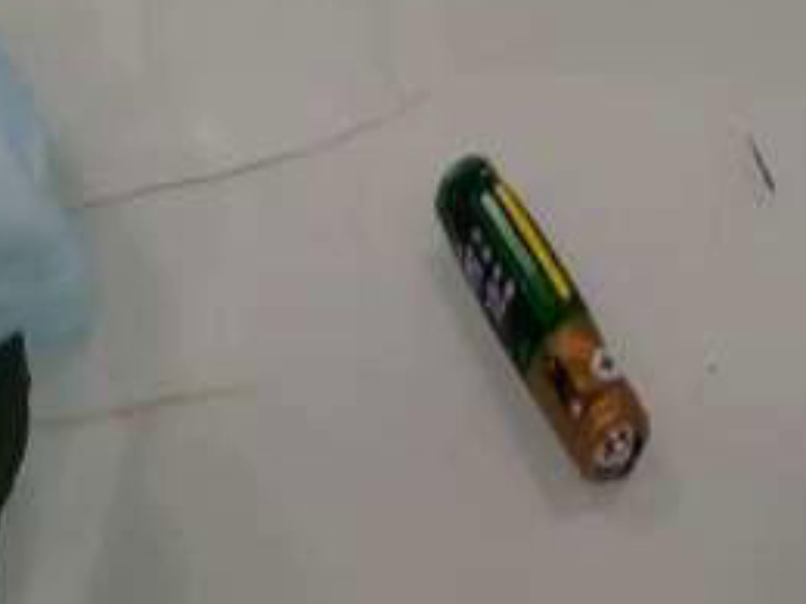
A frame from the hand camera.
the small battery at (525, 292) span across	1 centimetre.
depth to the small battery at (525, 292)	13 centimetres.
